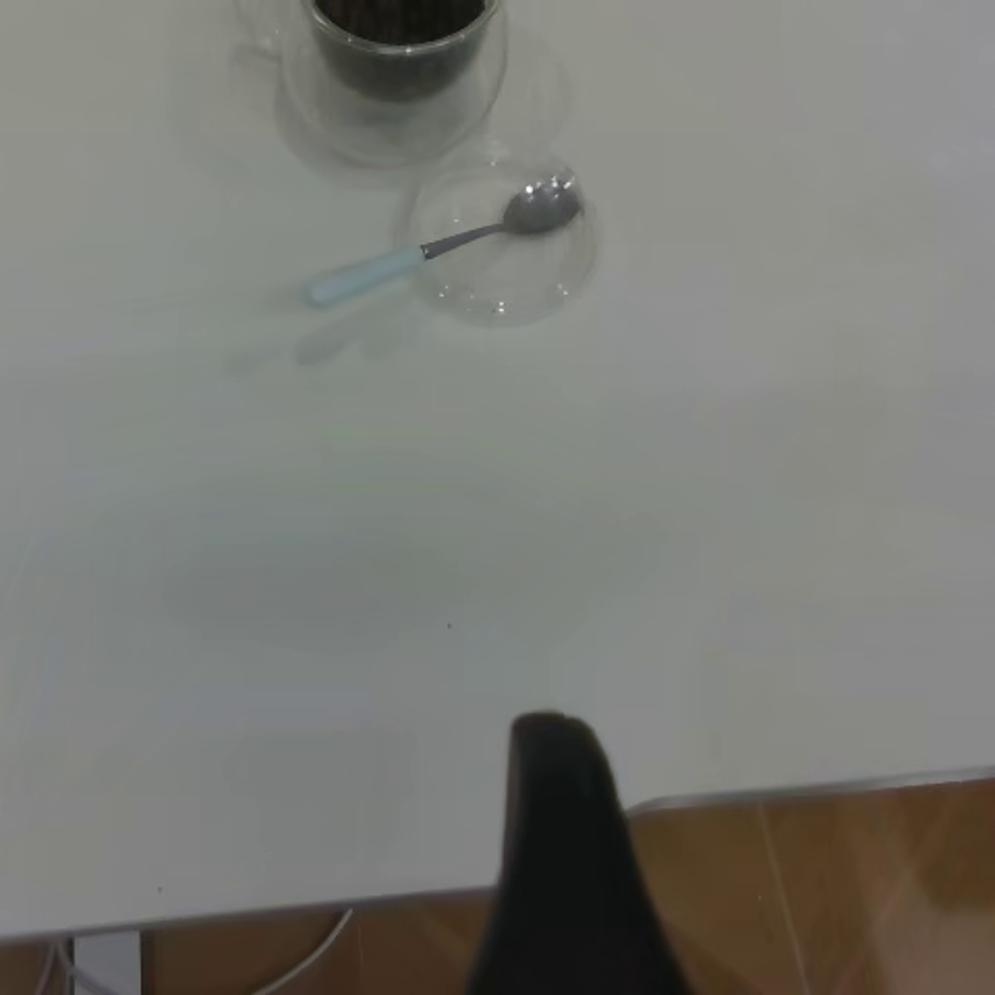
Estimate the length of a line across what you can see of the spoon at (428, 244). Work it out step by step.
Real size ≈ 13.1 cm
Edge pixels: (305, 286), (578, 195)
Size in pixels = √((578 − 305)² + (286 − 195)²) = 288 px
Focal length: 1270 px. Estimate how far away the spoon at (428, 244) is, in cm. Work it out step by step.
Distance = focal length × real size ÷ size in pixels = 1270 × 13.1 ÷ 288 = 57.8 cm
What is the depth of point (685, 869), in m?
1.25
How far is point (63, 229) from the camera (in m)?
0.57
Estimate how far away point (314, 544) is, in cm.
50.6
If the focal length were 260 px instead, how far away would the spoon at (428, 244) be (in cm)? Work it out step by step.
Distance = focal length × real size ÷ size in pixels = 260 × 13.1 ÷ 288 = 11.8 cm
